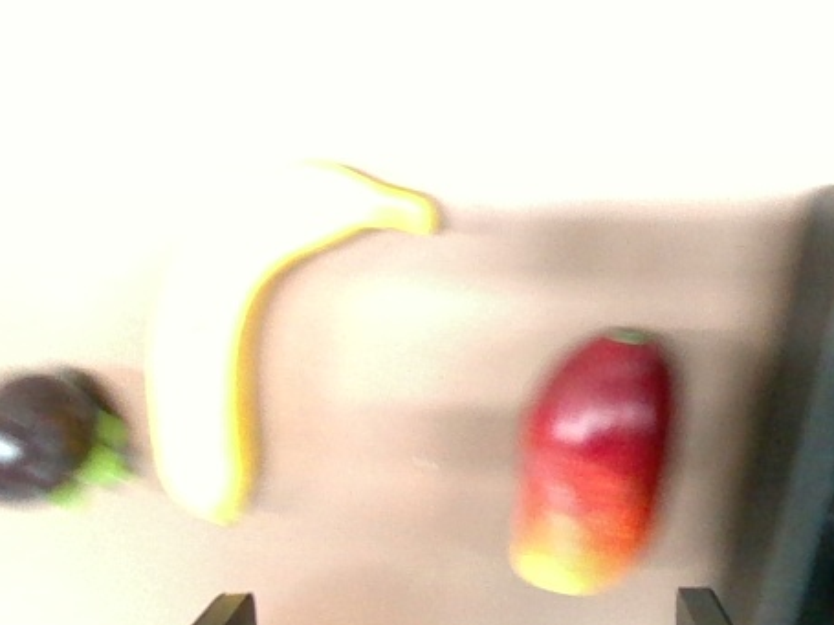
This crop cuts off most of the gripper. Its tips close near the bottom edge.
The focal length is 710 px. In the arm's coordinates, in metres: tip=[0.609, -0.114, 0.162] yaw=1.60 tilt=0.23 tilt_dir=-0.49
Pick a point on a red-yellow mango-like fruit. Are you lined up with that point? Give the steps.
Red-yellow mango-like fruit: pixel (594, 460)
Spot straight below the gripper: (535, 368)
Gap right in the image ~ 0.028 m
Gap up in the image ~ -0.018 m
Image right, in the arm's axes = (cos(yaw), sin(yaw)) = (cos(1.60), sin(1.60)) = (-0.029, 1.000)
Image up, in the arm's axes = (-sin(yaw), cos(yaw)) = (-1.000, -0.029)
Move = gap right * image right + gap up * image up = 0.028 * (-0.029, 1.000) + (-0.018) * (-1.000, -0.029) = (0.017, 0.029) m
New position = tip + move = (0.609, -0.114) + (0.017, 0.029) = (0.626, -0.085) m
Length of the move = sqrt(0.017**2 + 0.029**2) = 0.034 m
Lined up (within 0.02 m)? 0.034 >= 0.02, so no
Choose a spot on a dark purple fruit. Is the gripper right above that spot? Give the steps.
Dark purple fruit: pixel (30, 437)
Spot straight below the gripper: (535, 368)
Gap right in the image ~ -0.219 m
Gap up in the image ~ -0.021 m
Image right, in the arm's axes = (cos(yaw), sin(yaw)) = (cos(1.60), sin(1.60)) = (-0.029, 1.000)
Image up, in the arm's axes = (-sin(yaw), cos(yaw)) = (-1.000, -0.029)
Move = gap right * image right + gap up * image up = -0.219 * (-0.029, 1.000) + (-0.021) * (-1.000, -0.029) = (0.027, -0.218) m
New position = tip + move = (0.609, -0.114) + (0.027, -0.218) = (0.636, -0.332) m
Length of the move = sqrt(0.027**2 + (-0.218)**2) = 0.220 m
Lined up (within 0.02 m)? 0.220 >= 0.02, so no
